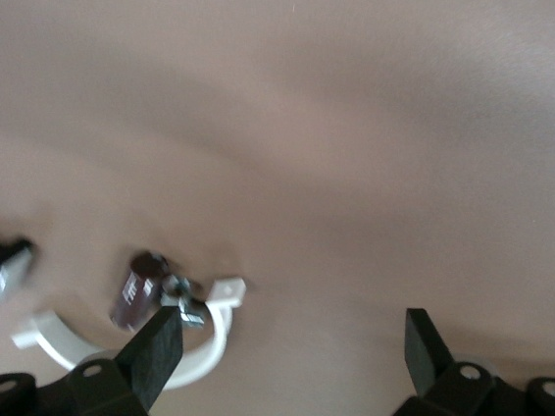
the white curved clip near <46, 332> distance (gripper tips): 27.4 centimeters.
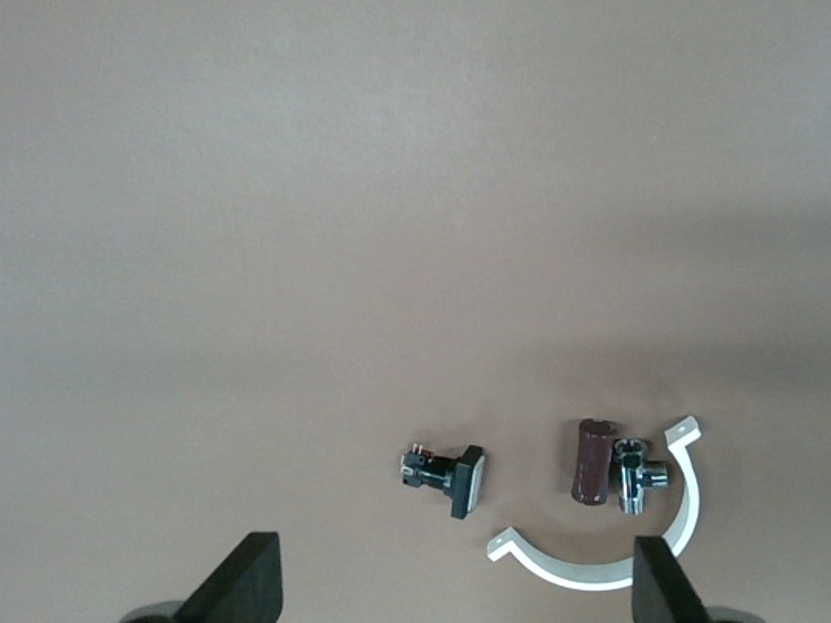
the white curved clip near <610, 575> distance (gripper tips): 37.0 centimeters.
